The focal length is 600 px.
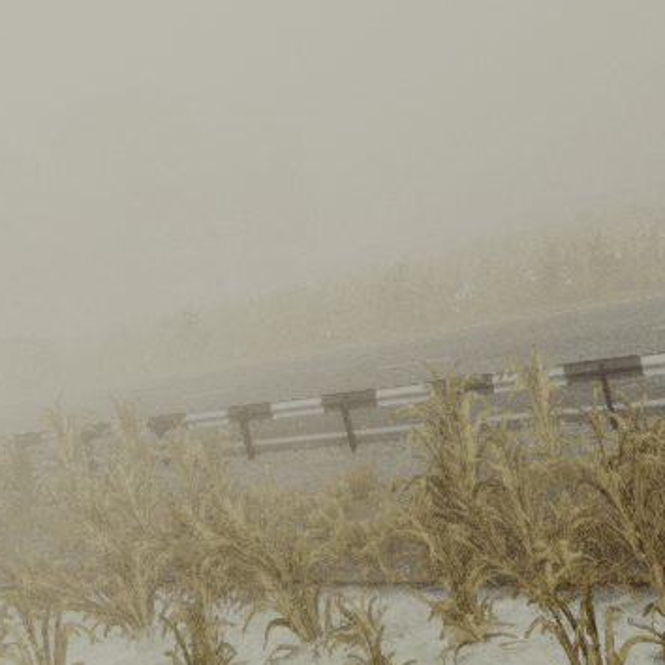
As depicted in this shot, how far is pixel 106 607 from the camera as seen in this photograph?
24.3 feet

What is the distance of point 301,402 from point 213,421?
2011 millimetres

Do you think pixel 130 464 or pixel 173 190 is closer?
pixel 130 464

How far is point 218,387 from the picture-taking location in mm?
16844

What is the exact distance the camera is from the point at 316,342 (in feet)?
71.0

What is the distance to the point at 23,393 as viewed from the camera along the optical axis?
89.9 feet

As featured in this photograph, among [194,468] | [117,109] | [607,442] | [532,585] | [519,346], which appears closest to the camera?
[532,585]

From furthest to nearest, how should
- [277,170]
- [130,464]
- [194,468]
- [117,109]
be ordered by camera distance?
1. [277,170]
2. [117,109]
3. [130,464]
4. [194,468]

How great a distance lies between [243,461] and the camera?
11361 millimetres

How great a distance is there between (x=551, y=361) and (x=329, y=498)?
5734 mm

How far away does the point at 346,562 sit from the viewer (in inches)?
293

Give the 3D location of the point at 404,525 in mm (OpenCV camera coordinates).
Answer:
(837, 2180, 7365)

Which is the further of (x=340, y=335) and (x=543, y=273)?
(x=340, y=335)

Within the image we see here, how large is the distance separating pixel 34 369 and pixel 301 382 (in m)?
18.3

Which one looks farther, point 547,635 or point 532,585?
point 547,635

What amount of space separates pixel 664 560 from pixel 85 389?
21.9 meters

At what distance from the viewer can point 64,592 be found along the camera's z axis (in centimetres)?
821
